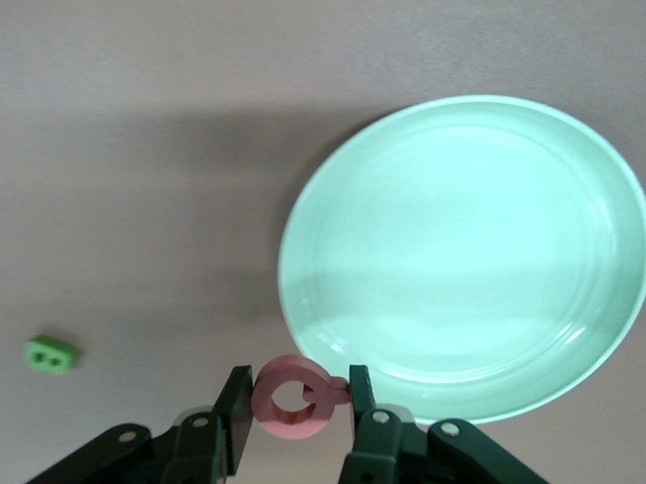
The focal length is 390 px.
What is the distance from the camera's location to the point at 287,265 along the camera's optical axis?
8.76 inches

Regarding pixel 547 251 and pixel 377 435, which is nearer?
pixel 377 435

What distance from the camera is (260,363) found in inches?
10.87

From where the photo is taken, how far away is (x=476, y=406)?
0.25 m

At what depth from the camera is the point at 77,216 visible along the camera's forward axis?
0.25 meters

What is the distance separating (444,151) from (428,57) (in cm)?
4.9

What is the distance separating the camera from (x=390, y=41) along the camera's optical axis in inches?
7.85

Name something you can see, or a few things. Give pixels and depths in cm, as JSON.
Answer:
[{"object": "pink round letter", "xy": [294, 398], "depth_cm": 28.3}]

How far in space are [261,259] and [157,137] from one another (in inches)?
3.72

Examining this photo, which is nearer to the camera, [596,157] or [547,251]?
[596,157]

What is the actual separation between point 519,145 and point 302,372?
161mm

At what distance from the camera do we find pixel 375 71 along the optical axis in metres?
0.20

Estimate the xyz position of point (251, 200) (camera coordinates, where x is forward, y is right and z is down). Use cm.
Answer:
(23.5, -4.4, -2.6)

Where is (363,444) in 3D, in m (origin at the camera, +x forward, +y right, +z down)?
(0.102, 0.010, 0.053)

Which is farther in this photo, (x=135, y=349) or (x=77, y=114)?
(x=135, y=349)

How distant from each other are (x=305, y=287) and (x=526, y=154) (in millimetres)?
143

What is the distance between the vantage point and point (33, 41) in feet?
0.70

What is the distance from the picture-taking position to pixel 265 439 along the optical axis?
0.30m
